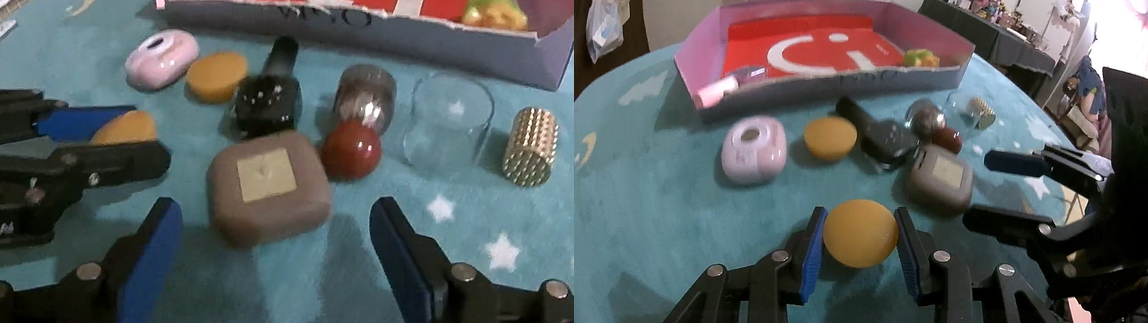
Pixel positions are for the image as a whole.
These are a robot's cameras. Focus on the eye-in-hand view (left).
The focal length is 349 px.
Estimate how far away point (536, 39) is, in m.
0.143
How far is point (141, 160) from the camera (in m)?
0.144
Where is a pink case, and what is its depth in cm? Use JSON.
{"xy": [160, 60], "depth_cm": 21.4}
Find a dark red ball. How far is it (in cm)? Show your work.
Pixel: (350, 154)
Edges: (328, 134), (372, 171)
Apparent span = √((372 - 328)² + (171 - 134)²) = 57 px
True span ≈ 2.5 cm
Depth = focal length · true span / apparent span = 349 · 2.5 / 57 = 15.3 cm
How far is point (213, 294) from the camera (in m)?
0.125
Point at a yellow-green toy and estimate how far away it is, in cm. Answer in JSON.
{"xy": [495, 12], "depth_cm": 17.4}
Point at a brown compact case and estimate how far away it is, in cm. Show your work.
Pixel: (268, 193)
Edges: (210, 204), (325, 174)
Apparent span = √((325 - 210)² + (204 - 174)²) = 119 px
True span ≈ 4.9 cm
Depth = focal length · true span / apparent span = 349 · 4.9 / 119 = 14.4 cm
